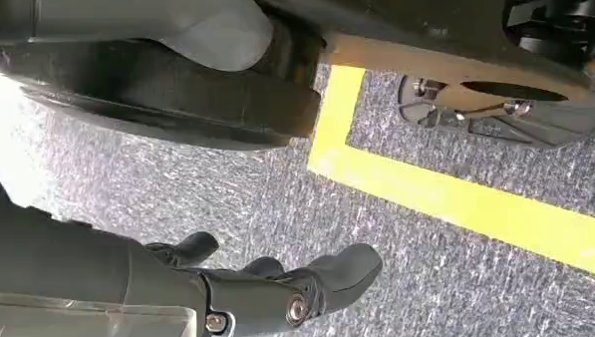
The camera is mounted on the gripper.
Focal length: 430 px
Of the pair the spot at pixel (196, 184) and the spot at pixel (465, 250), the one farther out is the spot at pixel (196, 184).
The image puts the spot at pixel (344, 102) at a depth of 78.5cm.
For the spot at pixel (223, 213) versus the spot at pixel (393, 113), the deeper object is the spot at pixel (223, 213).
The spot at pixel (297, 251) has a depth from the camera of 83.6cm.
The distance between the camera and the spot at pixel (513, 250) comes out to 63.4cm.
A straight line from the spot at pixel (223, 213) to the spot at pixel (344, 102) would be 36.5cm long.
